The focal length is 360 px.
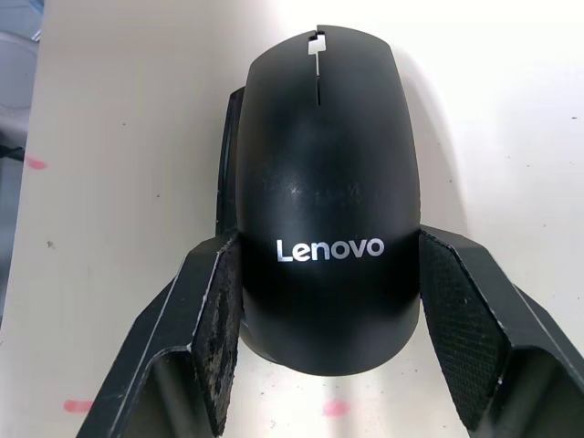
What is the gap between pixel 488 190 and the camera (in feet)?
0.461

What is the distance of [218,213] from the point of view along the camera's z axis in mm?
118

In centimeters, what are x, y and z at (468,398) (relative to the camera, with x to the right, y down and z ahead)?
(3.3, 3.4, 6.7)

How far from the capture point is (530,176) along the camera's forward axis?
14.1 centimetres

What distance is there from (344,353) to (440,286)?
28 mm

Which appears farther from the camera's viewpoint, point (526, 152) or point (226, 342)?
point (526, 152)

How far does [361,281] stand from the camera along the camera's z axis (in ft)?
0.281

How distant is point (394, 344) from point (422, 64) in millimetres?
117

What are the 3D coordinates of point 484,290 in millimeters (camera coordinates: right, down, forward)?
(33, 13, 63)

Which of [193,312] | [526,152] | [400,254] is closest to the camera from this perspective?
[193,312]

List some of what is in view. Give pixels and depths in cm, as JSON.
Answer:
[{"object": "cover", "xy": [321, 192], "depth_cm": 8.9}]

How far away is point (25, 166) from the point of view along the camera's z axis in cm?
14.7

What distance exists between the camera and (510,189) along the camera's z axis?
0.141 m

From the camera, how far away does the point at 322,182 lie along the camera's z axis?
89mm

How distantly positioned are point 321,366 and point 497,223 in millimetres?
93

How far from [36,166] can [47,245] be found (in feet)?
0.110

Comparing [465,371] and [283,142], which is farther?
[283,142]

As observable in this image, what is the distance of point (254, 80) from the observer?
0.370 ft
